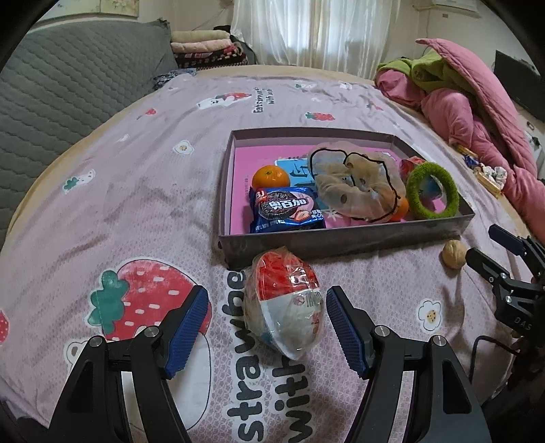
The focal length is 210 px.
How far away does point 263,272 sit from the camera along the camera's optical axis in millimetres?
120

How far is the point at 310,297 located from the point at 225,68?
5.420 feet

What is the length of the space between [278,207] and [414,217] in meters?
0.161

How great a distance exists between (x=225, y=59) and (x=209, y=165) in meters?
1.737

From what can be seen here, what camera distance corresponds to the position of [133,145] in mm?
323

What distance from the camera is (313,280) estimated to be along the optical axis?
5.03 inches

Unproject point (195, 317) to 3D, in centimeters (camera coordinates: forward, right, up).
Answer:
(9.6, -3.7, -4.2)

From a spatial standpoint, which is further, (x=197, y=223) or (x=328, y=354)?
(x=197, y=223)

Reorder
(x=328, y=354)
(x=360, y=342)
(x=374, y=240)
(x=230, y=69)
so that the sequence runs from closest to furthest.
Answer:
(x=360, y=342), (x=328, y=354), (x=374, y=240), (x=230, y=69)

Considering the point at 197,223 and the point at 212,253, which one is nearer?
the point at 212,253

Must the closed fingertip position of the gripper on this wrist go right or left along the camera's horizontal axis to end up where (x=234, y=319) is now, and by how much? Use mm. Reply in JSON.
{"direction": "left", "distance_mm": 24}

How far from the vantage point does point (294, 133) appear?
31.1 centimetres

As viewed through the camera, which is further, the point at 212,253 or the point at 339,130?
the point at 339,130

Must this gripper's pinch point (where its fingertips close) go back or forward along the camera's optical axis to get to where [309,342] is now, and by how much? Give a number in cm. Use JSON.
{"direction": "back", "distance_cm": 1.9}

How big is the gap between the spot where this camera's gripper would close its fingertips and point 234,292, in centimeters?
3.5

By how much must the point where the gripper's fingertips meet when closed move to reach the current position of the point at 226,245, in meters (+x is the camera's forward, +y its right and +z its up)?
(0.025, -0.032, 0.026)

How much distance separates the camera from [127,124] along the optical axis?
41.6cm

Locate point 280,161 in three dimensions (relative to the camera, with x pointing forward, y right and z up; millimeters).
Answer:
(284, 15, 102)

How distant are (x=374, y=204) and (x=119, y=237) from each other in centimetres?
26.2

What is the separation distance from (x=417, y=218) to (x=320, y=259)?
130 millimetres

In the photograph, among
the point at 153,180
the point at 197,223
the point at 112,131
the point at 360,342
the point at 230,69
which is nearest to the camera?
the point at 360,342

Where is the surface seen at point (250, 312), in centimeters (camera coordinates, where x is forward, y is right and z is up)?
(11.5, -1.1, -4.5)

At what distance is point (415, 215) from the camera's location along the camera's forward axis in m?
0.193

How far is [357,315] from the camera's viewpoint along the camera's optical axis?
8.4 cm

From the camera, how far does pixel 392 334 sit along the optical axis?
6.8cm

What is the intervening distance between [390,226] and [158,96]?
0.806 m

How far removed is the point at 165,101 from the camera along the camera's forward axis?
51.1cm
